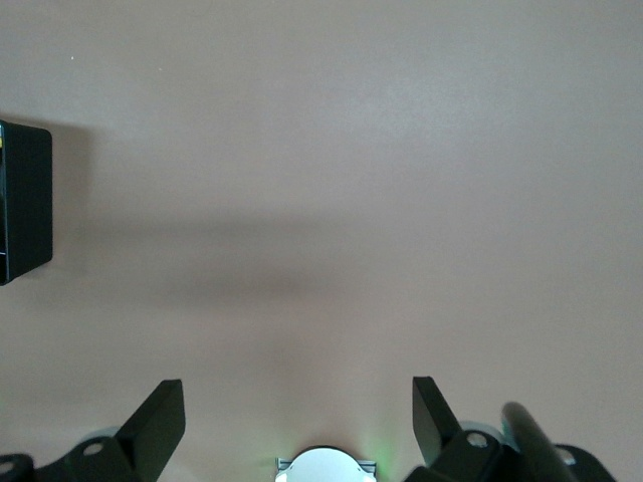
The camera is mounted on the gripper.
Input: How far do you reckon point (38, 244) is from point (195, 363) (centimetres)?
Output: 32.3 cm
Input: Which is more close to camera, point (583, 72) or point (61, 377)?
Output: Point (583, 72)
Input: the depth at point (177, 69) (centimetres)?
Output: 59.5 cm
